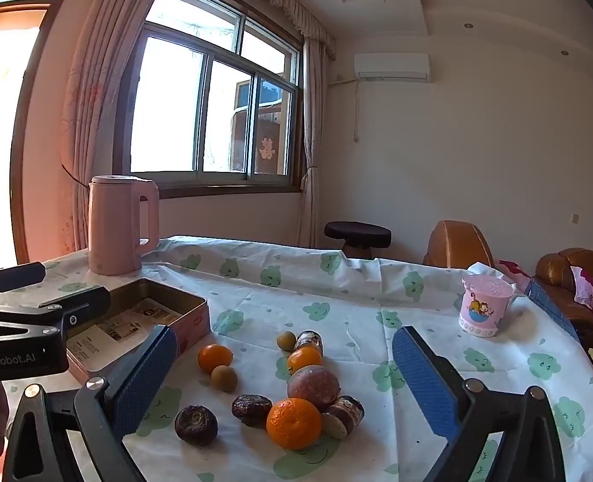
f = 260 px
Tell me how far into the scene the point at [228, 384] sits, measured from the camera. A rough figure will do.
232 mm
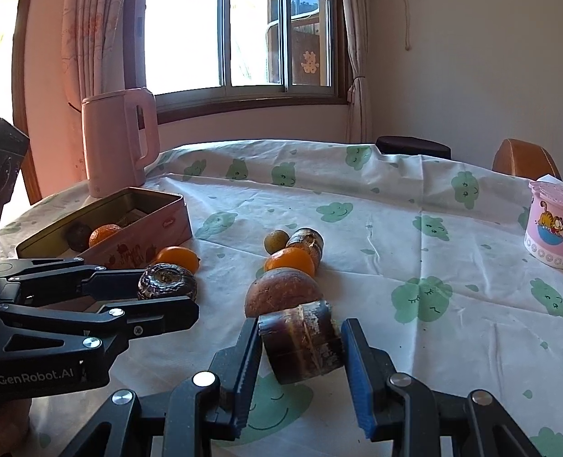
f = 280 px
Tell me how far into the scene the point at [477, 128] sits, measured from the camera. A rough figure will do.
1796 mm
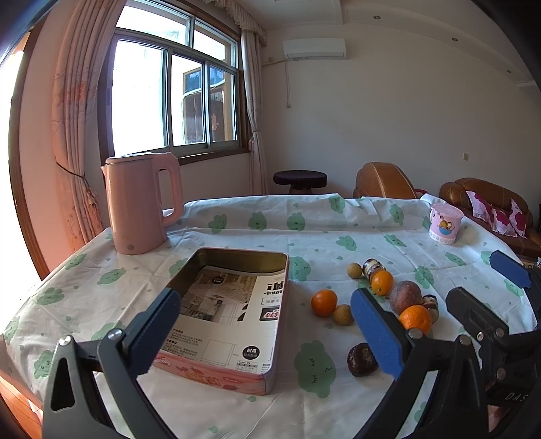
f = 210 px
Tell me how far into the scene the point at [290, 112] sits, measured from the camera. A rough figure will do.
2311 mm
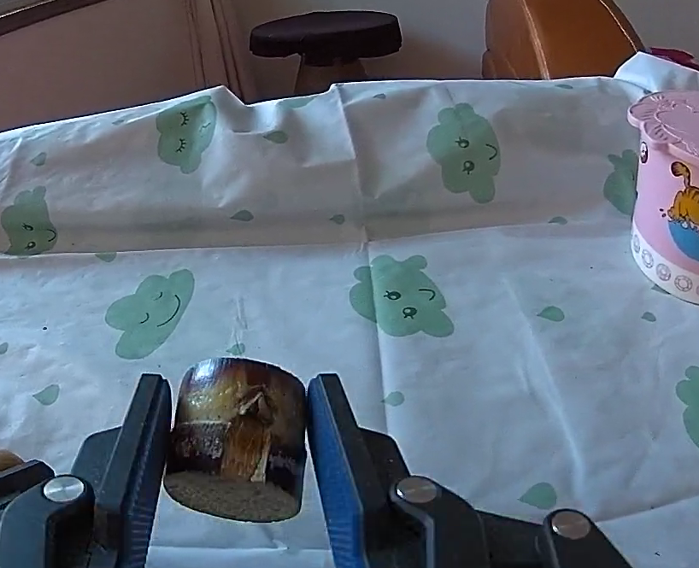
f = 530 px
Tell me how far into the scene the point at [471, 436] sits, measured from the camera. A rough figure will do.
186 mm
